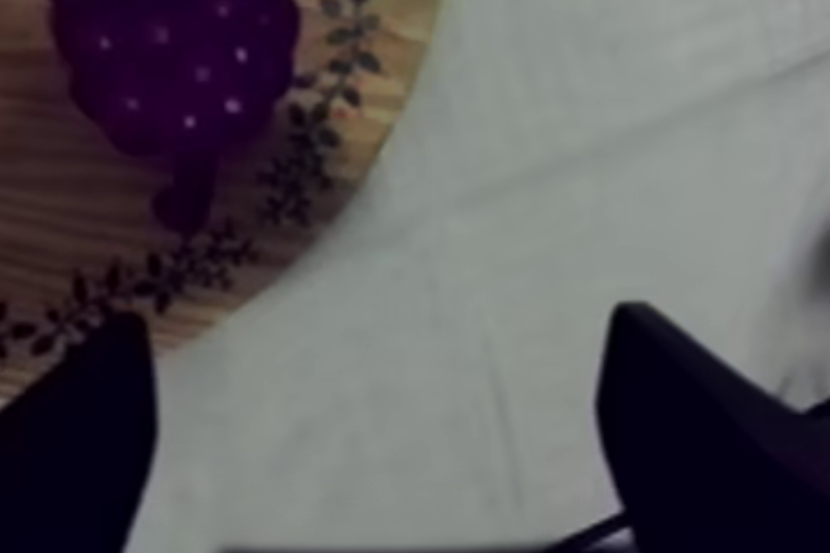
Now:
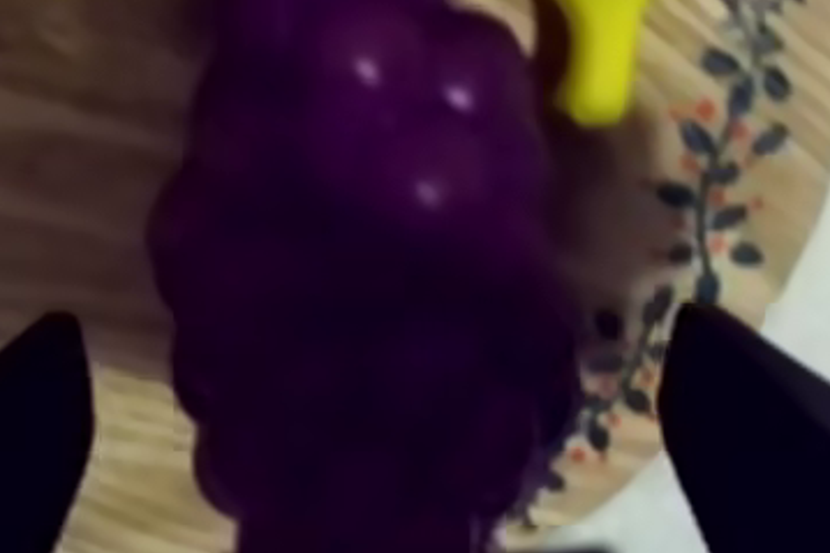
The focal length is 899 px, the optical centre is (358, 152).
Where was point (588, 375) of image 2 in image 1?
[323, 48]
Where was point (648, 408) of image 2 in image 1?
[378, 66]
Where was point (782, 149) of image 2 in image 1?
out of view
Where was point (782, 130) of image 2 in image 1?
out of view
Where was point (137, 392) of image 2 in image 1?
[45, 113]
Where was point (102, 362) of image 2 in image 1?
[21, 93]
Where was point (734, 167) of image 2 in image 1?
out of view
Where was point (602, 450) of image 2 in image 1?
[358, 106]
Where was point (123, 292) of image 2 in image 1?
[31, 37]
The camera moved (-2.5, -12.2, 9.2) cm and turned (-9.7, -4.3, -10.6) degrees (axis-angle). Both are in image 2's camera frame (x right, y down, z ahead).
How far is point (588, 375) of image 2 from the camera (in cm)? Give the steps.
Match in image 1: (323, 48)
Lens distortion: too large to triangulate
Depth by eye ≈ 17.2 cm
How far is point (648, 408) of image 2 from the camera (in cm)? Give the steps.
Match in image 1: (378, 66)
Lens distortion: too large to triangulate
Depth by eye ≈ 17.5 cm
